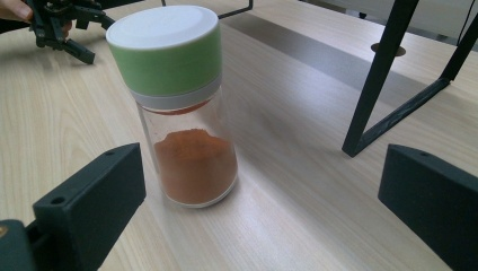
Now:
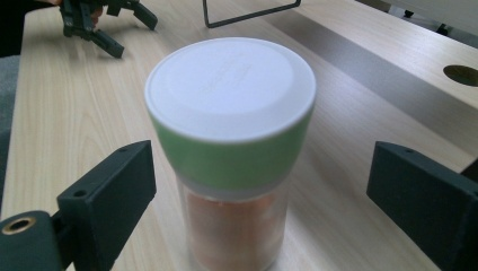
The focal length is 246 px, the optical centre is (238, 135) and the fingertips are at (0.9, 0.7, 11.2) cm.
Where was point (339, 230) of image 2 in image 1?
[286, 168]
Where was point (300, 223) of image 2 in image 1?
[253, 166]
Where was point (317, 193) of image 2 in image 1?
[268, 145]
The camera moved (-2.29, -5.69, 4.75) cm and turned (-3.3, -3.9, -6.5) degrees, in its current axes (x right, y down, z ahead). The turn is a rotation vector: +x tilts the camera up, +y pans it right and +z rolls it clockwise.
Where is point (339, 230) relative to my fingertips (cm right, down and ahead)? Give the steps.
Same point in image 1: (286, 168)
Lens distortion: small
With the camera's turn undone = (286, 168) rotated by (3.3, 3.9, 6.5) degrees = (300, 160)
Disparity in y = 160 - 230 = -70 px
Pixels from centre = 160 - 135 = 25 px
Depth = (focal length * move down - pixels from centre * move ahead) / disparity = (246 * (-5.69) - 25 * 4.75) / (-70) = (-1399.74 - 118.75) / (-70) = -1518.49 / (-70) = 21.7 cm
Right of the camera ~ 9.0 cm
Down from the camera ~ 8.5 cm
From the fingertips = (right, down, depth) - fingertips = (9.0, 8.5, 21.7) - (0.9, 0.7, 11.2) = (8.1, 7.8, 10.5) cm
Would the fingertips close on that exact spot? no
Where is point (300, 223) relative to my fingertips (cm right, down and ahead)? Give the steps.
Same point in image 1: (253, 166)
Lens distortion: small
With the camera's turn undone = (253, 166) rotated by (3.3, 3.9, 6.5) degrees = (267, 154)
Disparity in y = 154 - 223 = -69 px
Pixels from centre = 154 - 135 = 19 px
Depth = (focal length * move down - pixels from centre * move ahead) / disparity = (246 * (-5.69) - 19 * 4.75) / (-69) = (-1399.74 - 90.25) / (-69) = -1489.99 / (-69) = 21.6 cm
Right of the camera = (x - centre x) * depth / focal length = (300 - 238) * 21.6 / 246 = 5.4 cm
Down from the camera = (y - centre y) * depth / focal length = (223 - 135) * 21.6 / 246 = 7.7 cm
From the fingertips = (right, down, depth) - fingertips = (5.4, 7.7, 21.6) - (0.9, 0.7, 11.2) = (4.5, 7.0, 10.4) cm
Would the fingertips close on that exact spot? no
